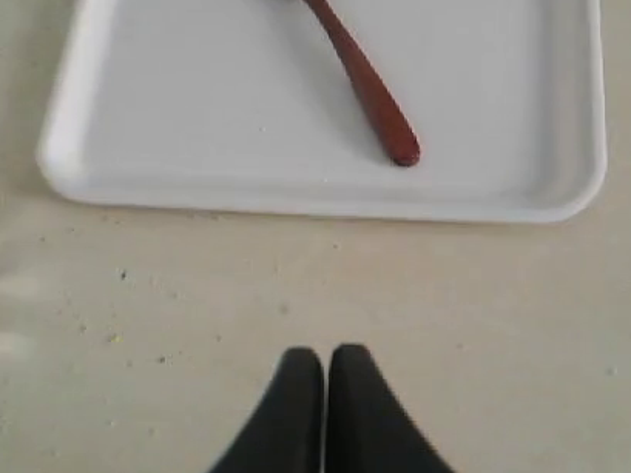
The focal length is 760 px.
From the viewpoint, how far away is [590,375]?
1.025 ft

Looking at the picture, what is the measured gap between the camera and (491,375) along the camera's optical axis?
12.49 inches

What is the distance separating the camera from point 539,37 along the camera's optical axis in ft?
1.217

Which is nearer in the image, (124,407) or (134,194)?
(124,407)

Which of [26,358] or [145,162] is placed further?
[145,162]

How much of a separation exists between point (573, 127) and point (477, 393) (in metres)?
0.131

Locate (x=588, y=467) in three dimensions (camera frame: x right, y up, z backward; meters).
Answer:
(0.106, -0.090, -0.300)

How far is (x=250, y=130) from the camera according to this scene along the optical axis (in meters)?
0.372

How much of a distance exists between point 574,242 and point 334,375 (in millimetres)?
254

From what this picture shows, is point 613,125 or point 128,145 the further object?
point 128,145

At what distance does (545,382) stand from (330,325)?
92mm

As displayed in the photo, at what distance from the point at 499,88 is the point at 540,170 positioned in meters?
0.047

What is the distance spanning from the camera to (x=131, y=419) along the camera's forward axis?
33.1 centimetres

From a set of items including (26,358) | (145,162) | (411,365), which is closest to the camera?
(411,365)

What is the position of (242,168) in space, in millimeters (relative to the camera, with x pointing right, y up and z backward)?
(-35, 33, -365)

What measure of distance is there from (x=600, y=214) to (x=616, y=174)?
21 millimetres

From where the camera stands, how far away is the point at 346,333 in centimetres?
33.2

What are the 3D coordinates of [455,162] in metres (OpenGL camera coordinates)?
(0.066, 0.035, -0.353)

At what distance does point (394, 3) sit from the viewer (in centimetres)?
38.8

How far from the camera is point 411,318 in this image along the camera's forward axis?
331 millimetres

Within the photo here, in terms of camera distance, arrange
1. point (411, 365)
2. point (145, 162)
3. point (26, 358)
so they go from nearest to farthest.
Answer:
point (411, 365)
point (26, 358)
point (145, 162)

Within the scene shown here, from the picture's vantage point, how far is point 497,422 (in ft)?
1.018
